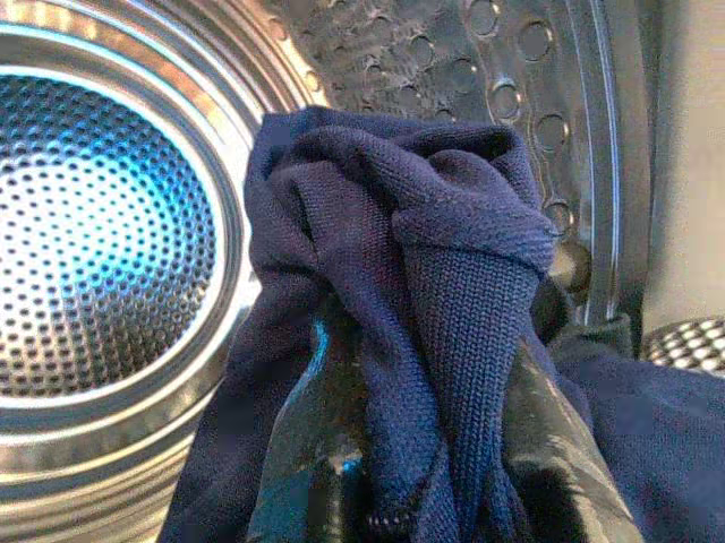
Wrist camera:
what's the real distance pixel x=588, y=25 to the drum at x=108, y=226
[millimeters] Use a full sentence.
The distance from pixel x=588, y=25 to the drum at x=108, y=226 is 467 millimeters.
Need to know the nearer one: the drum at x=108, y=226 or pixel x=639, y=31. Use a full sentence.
For the drum at x=108, y=226 versus pixel x=639, y=31, closer to the camera is pixel x=639, y=31.
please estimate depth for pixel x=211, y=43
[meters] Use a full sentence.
Relative to the camera, pixel x=211, y=43 sits at a depth of 0.474 meters.
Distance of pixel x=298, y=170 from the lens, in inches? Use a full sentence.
Measured from the camera, pixel x=298, y=170 is 3.6 inches away.
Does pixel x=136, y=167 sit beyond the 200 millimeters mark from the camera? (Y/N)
Y
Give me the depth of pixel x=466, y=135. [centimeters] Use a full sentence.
The depth of pixel x=466, y=135 is 9.0 centimeters.
